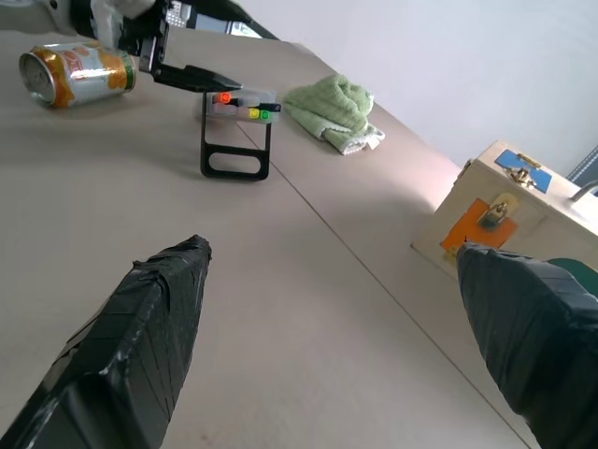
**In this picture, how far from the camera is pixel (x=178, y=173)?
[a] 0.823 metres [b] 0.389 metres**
b

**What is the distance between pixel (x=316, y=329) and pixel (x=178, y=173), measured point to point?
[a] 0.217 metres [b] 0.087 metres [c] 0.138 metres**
a

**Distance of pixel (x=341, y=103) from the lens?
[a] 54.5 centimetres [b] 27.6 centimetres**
a

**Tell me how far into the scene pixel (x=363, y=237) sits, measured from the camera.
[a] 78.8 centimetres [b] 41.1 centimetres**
b

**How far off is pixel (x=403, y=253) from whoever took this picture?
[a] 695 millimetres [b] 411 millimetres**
b

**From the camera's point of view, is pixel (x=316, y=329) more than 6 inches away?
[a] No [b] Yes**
b

